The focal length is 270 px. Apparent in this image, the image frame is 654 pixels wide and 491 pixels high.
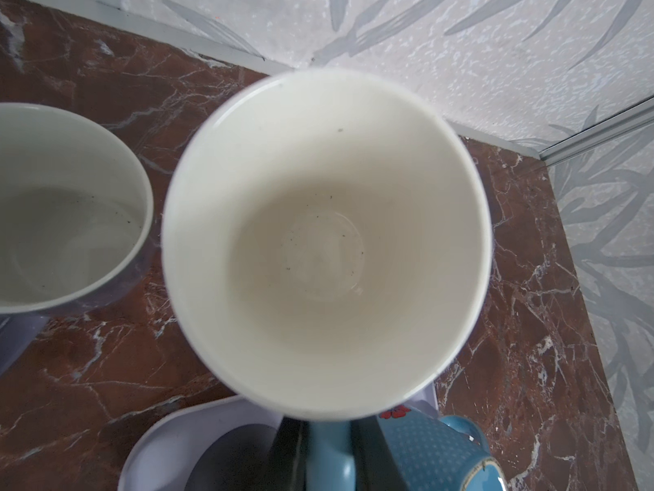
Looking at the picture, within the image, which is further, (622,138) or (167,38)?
(622,138)

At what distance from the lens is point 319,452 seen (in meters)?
0.065

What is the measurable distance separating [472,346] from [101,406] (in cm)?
37.8

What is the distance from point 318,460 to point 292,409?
1.2cm

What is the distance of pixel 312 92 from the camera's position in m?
0.075

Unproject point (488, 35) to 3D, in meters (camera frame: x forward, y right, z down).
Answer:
(0.338, 0.201, -0.244)

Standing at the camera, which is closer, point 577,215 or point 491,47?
point 491,47

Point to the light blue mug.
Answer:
[323,237]

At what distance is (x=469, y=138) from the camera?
1.526 feet

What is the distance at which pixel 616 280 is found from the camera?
0.549 m

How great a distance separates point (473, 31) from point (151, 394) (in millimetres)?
471

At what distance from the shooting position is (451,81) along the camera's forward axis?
0.398 meters

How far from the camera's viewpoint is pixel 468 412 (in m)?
0.325

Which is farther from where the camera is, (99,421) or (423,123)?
(99,421)

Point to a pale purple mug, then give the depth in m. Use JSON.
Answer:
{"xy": [37, 203], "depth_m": 0.186}

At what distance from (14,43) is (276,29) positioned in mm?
212

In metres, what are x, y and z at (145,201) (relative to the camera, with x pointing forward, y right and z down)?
(0.147, -0.096, -0.022)

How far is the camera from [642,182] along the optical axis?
0.517 m

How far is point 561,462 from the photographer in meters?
0.389
